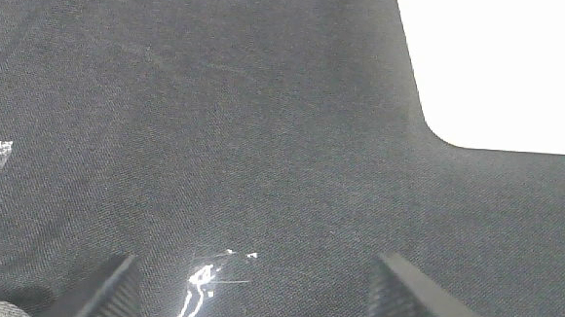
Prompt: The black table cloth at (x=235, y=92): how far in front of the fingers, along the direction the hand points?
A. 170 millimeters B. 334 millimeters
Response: B

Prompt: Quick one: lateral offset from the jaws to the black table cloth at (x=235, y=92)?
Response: Left by 9 millimeters

